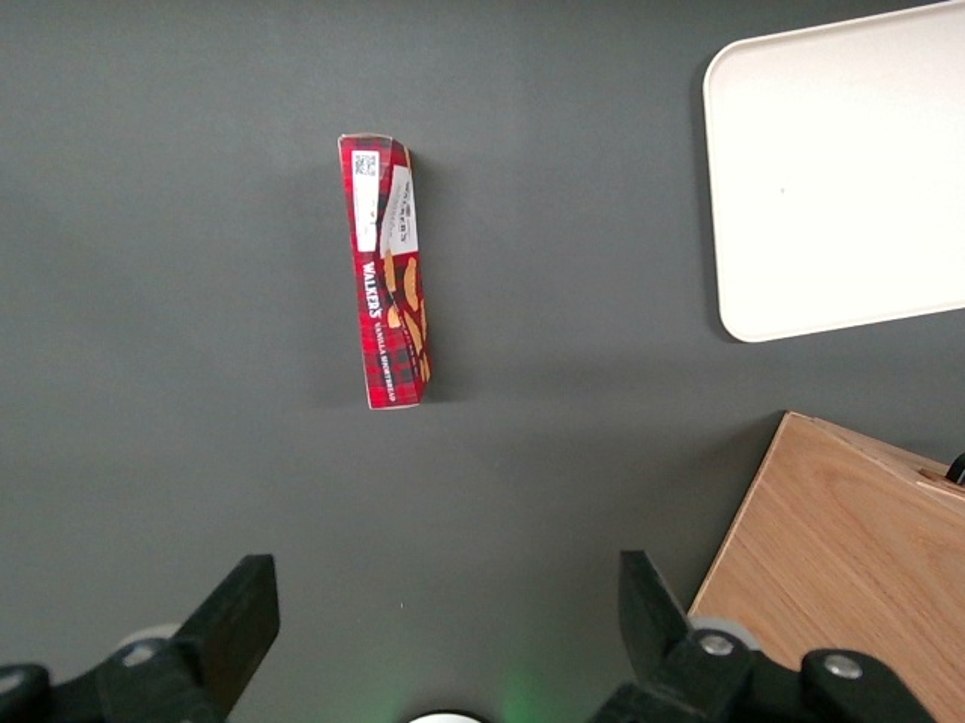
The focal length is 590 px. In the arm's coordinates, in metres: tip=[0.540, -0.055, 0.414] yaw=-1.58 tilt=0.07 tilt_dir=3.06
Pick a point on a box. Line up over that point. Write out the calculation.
Box: at (377, 164)
Where the gripper would land: (473, 325)
Error right in the image ~ -0.066 m
Error up in the image ~ 0.137 m
Image right, in the arm's axes = (cos(yaw), sin(yaw)) = (cos(-1.58), sin(-1.58)) = (-0.009, -1.000)
Image up, in the arm's axes = (-sin(yaw), cos(yaw)) = (1.000, -0.009)
Move = error right * image right + error up * image up = -0.066 * (-0.009, -1.000) + 0.137 * (1.000, -0.009) = (0.138, 0.065) m
Goal = tip + move = (0.540, -0.055) + (0.138, 0.065) = (0.678, 0.010) m
Length of the move = sqrt(0.138**2 + 0.065**2) = 0.153 m
Lined up already (within 0.02 m)? 0.153 >= 0.02, so no
